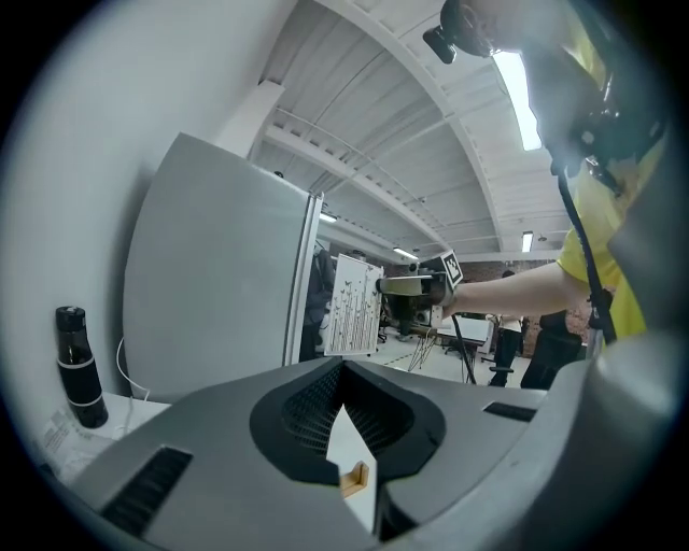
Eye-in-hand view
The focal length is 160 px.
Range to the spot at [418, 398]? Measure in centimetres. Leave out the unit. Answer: 5.0
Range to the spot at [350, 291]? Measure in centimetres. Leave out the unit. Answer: 23.6
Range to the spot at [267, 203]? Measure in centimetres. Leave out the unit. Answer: 47.5
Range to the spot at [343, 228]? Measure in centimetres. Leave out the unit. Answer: 399.5
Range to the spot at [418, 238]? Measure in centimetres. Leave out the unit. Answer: 420.5
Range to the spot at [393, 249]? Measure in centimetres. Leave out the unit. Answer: 438.2
